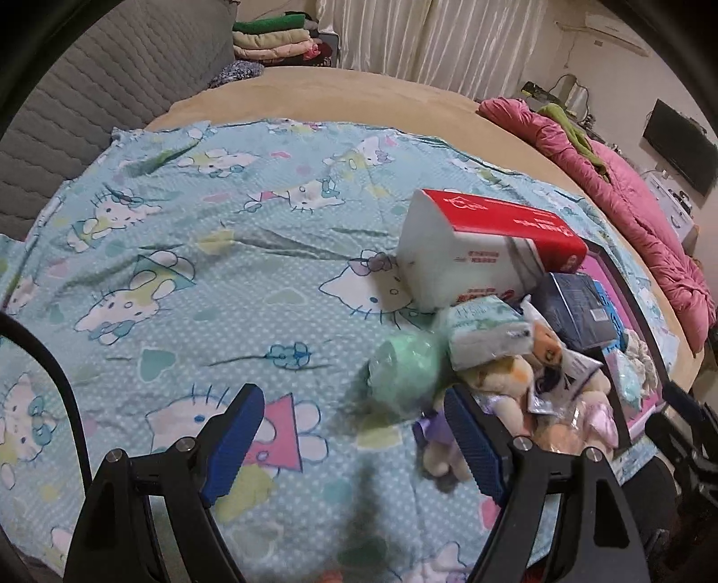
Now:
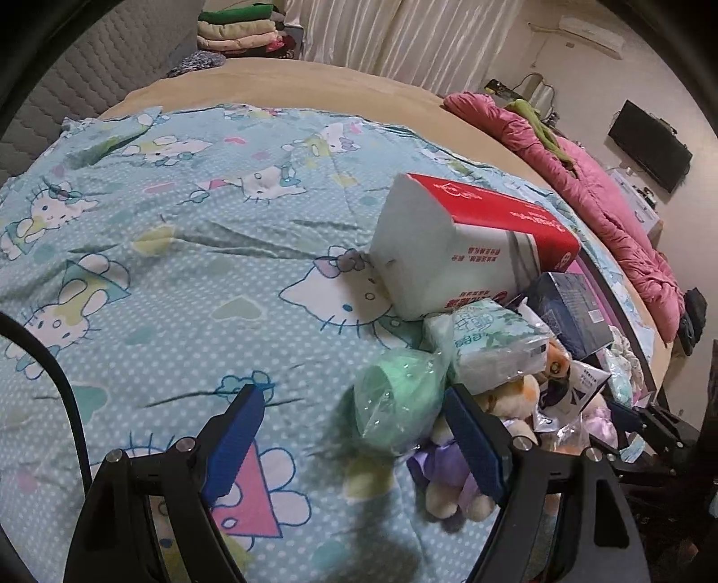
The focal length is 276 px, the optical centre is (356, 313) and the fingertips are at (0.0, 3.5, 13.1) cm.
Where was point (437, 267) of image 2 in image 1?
[444, 267]
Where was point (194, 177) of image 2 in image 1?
[246, 189]
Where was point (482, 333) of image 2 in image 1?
[474, 319]
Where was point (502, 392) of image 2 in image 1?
[492, 369]
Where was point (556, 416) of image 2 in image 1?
[550, 400]
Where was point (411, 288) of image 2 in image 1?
[425, 284]
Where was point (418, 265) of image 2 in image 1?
[429, 266]
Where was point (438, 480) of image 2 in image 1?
[435, 440]
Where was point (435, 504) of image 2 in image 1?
[430, 460]
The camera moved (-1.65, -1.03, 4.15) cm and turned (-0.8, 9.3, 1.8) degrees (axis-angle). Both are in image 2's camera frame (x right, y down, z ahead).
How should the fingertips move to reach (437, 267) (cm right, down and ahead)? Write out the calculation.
Match in image 1: (444, 267)
Lens distortion: small
With the camera's turn undone = (444, 267) rotated by (0.8, -9.3, -1.8) degrees = (395, 263)
Disparity in x = 395 - 437 = -42 px
Pixels from centre = 395 - 356 = 39 px
Depth = (focal length × move right - pixels from centre × move ahead) / disparity = (276 × (-1.65) - 39 × 4.15) / (-42) = (-455.4 - 161.85) / (-42) = -617.25 / (-42) = 14.7 cm
Right of the camera ≈ 4.5 cm
Down from the camera ≈ -2.6 cm
From the fingertips = (right, down, depth) - fingertips = (4.5, -2.6, 14.7) - (0.0, 3.5, 13.1) = (4.5, -6.1, 1.6) cm
Would closing now pinch that exact spot? no
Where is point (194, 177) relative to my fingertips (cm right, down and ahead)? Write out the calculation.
Match in image 1: (246, 189)
Lens distortion: too large to triangulate
Estimated depth ≈ 21.5 cm
Right of the camera ≈ -16.1 cm
Down from the camera ≈ -13.5 cm
From the fingertips = (right, down, depth) - fingertips = (-16.1, -13.5, 21.5) - (0.0, 3.5, 13.1) = (-16.1, -17.0, 8.4) cm
Would closing now pinch that exact spot? no
